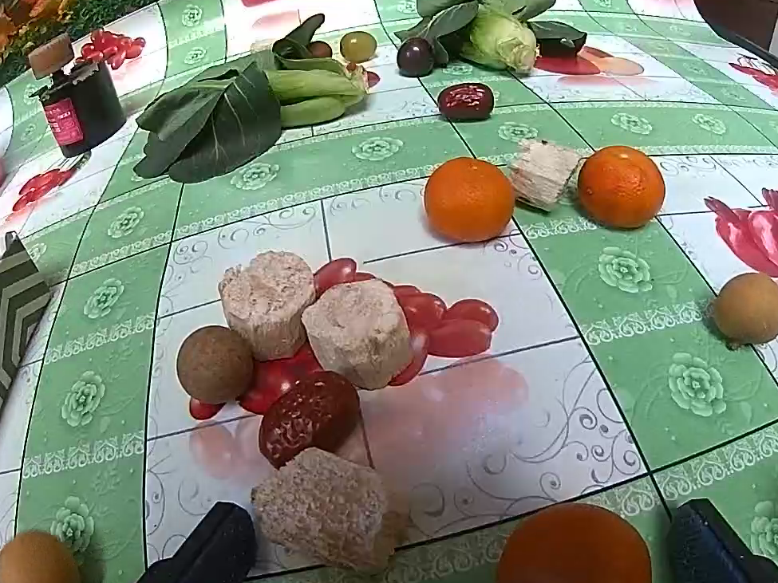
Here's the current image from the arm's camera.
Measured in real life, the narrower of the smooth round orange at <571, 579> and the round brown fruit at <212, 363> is the round brown fruit.
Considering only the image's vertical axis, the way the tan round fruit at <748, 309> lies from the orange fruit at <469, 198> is down.
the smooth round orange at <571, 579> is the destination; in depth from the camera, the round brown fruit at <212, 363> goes closer
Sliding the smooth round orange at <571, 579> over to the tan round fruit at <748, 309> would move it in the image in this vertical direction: up.
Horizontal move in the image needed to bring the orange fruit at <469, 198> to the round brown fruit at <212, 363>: left.
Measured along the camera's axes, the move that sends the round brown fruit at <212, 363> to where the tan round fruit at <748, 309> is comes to 16 cm to the right, 2 cm up and 1 cm forward.
